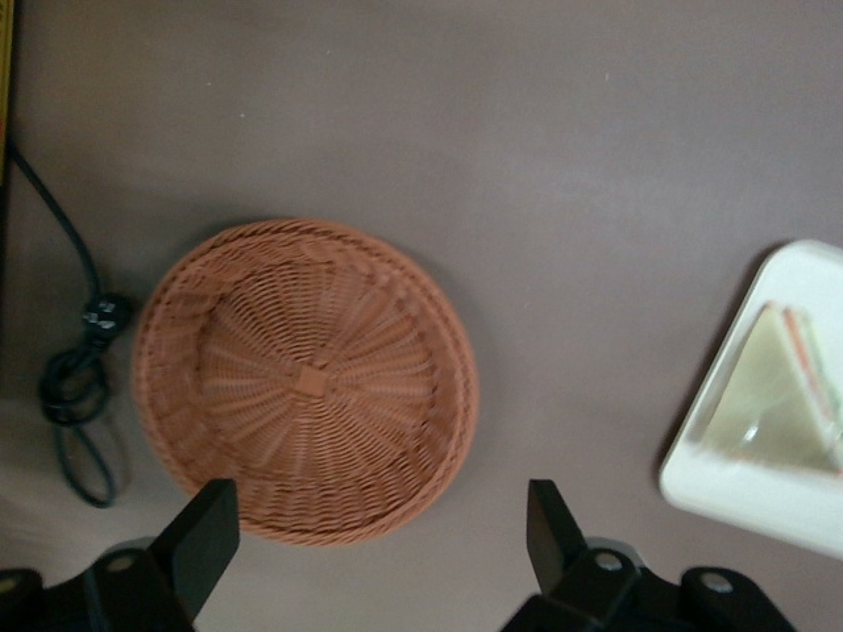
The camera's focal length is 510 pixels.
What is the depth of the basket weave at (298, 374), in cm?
42.1
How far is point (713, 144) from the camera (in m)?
0.423
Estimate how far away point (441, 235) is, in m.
0.447
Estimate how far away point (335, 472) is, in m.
0.493
